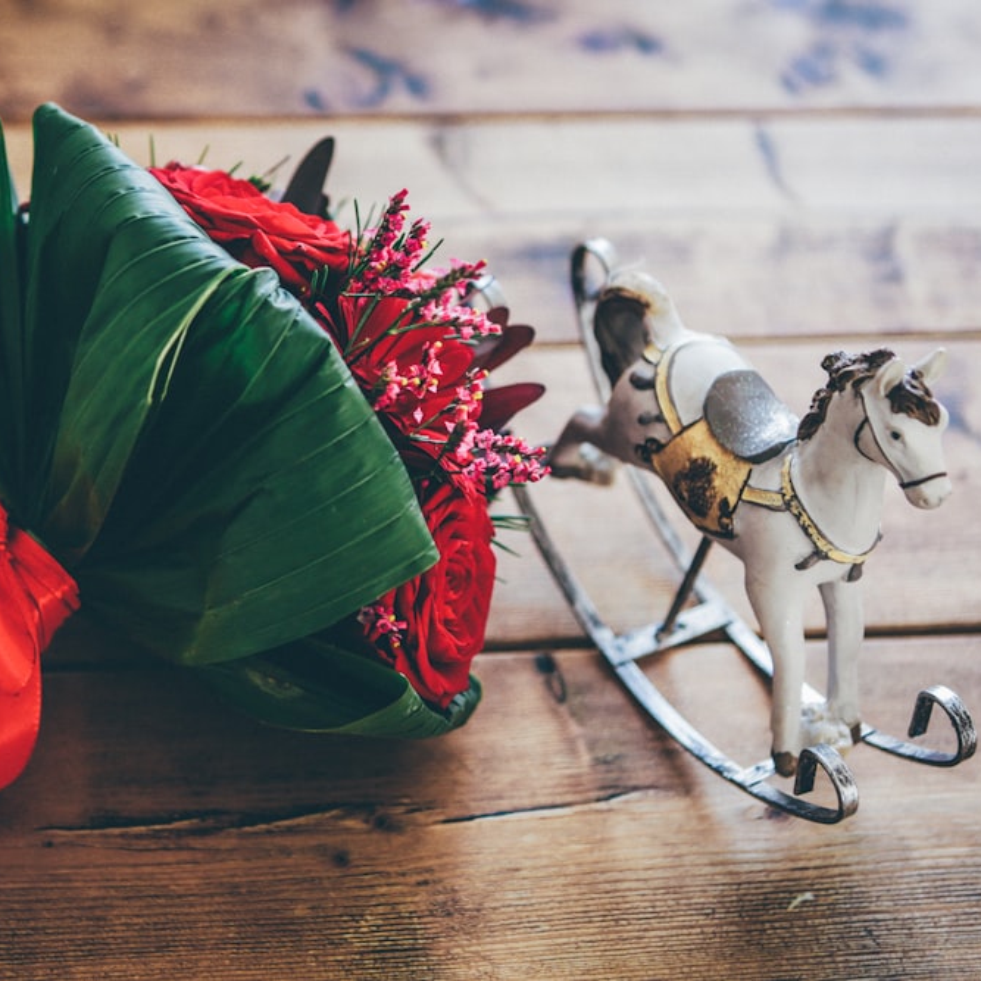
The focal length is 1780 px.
(1) What's the z-distance of the rocking horse at pixel x=756, y=514 from the camera? (Unit: inches)
Solution: around 19.8 inches
(2) Based on this photo, what's the distance between the red rose at pixel x=440, y=600 and the green leaf wrapping at pixel x=163, y=424? (Unit: inches)
Solution: around 3.7 inches
(3) Depth estimate for the red rose at pixel x=440, y=600, please. (Unit: inches)
Solution: around 20.0 inches
